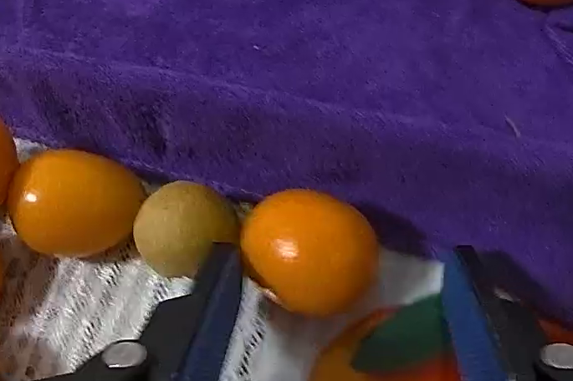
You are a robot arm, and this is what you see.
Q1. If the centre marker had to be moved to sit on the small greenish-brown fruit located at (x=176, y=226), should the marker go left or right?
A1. Left.

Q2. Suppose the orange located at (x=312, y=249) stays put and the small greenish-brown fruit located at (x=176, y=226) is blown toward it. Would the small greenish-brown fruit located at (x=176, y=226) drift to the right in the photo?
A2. Yes.

